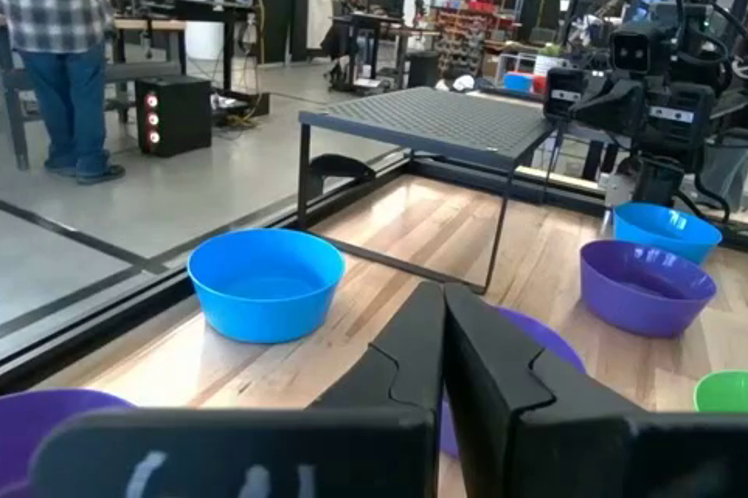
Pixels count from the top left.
Query: Determine which of the blue bowl @ (266, 272) and the green bowl @ (731, 390) is closer to the gripper's fingertips and name it. Format: JSON
Result: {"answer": "green bowl"}
Query: Judging by the photo, is the blue bowl @ (266, 272) more to the left or more to the right than the purple bowl @ (644, 309)? Format: JSON
Result: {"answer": "left"}
Query: From the green bowl @ (731, 390), which vertical direction in the image leads to the purple bowl @ (644, 309)? Say up or down. Format: JSON
Result: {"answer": "up"}
